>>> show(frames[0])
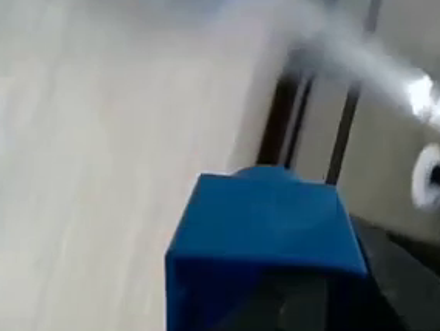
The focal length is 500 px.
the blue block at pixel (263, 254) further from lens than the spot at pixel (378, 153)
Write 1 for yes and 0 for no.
0
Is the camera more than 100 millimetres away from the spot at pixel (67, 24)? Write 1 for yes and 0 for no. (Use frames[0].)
1
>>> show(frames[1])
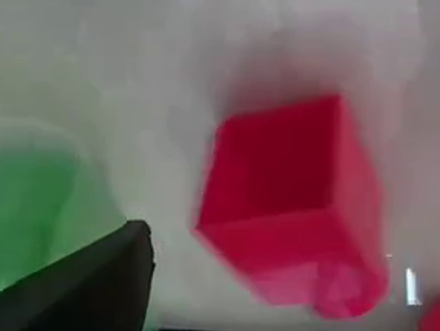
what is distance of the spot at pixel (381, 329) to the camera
Roughly 226 millimetres.
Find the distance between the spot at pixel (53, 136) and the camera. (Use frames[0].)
Roughly 261 millimetres.
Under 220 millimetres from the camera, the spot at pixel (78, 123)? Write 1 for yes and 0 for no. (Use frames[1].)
1
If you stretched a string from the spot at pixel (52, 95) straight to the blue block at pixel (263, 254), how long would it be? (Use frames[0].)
Roughly 205 millimetres.
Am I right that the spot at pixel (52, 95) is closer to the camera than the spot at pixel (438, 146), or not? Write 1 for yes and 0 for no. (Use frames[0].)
1
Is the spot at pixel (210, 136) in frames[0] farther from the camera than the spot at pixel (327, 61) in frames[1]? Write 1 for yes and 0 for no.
1
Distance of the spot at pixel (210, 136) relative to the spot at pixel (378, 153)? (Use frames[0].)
Roughly 1794 millimetres.
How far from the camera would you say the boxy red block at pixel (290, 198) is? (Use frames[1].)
Roughly 103 millimetres.
